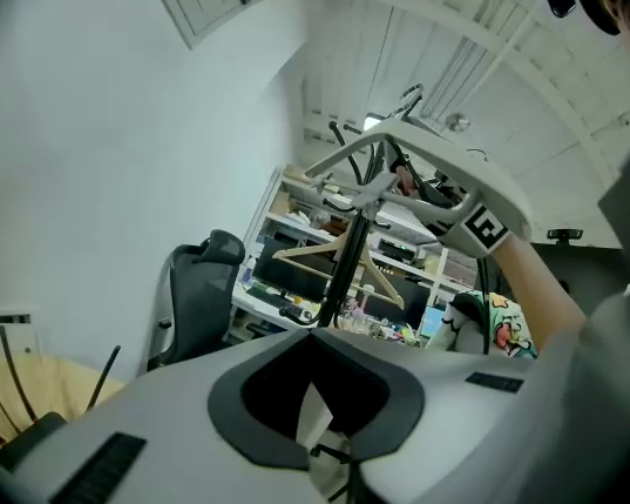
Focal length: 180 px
> Could you estimate how much farther the coat rack seen at (343,269) is from the camera than the spot at (458,153)?
0.31 meters
